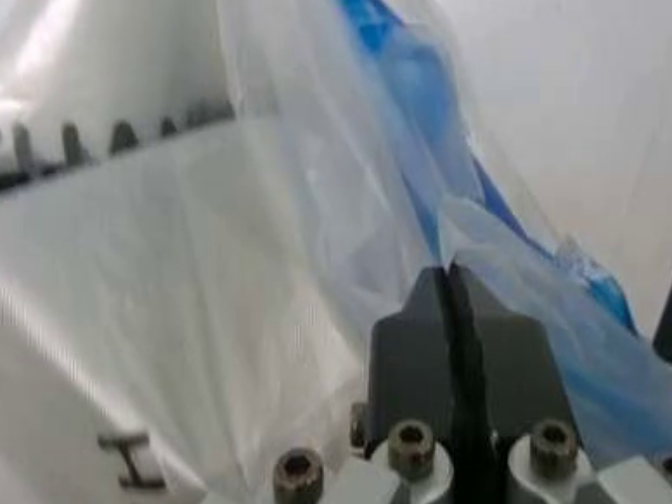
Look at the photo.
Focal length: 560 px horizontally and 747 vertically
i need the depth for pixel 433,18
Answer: The depth is 31.7 cm.
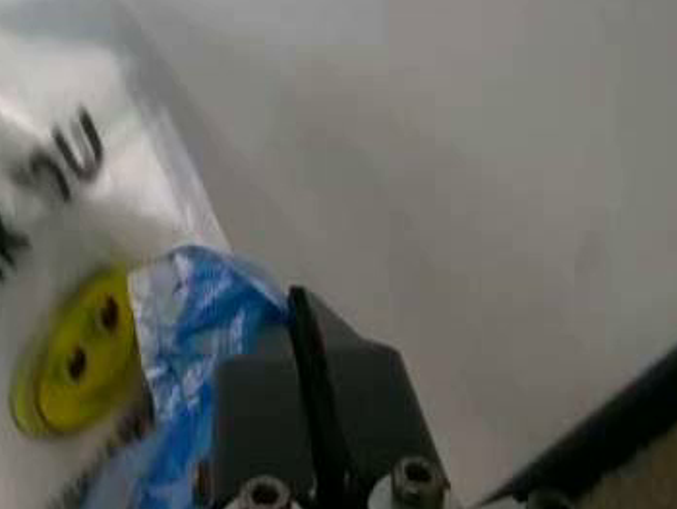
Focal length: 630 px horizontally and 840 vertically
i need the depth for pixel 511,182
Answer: The depth is 45.8 cm.
